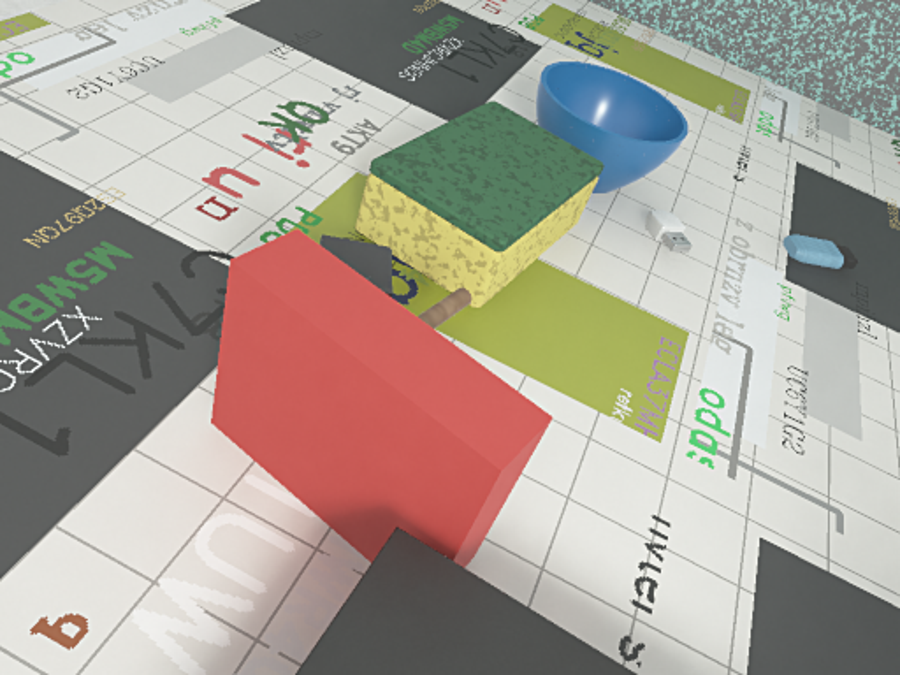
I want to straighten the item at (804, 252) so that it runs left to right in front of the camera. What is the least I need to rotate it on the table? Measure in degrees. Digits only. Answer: 6
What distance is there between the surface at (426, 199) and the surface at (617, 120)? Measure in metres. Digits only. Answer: 0.194
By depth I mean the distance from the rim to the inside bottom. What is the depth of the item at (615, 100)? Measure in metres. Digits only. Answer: 0.043
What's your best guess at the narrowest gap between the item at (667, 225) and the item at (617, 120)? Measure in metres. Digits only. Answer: 0.018
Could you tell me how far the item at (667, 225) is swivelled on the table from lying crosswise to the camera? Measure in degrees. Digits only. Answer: 71
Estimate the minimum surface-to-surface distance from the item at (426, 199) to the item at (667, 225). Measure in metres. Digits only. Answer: 0.044
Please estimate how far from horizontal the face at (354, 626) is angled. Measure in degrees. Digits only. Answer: 0
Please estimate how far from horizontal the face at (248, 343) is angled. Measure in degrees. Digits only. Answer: 90
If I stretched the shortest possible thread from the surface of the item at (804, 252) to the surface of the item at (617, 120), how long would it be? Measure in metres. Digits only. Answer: 0.089
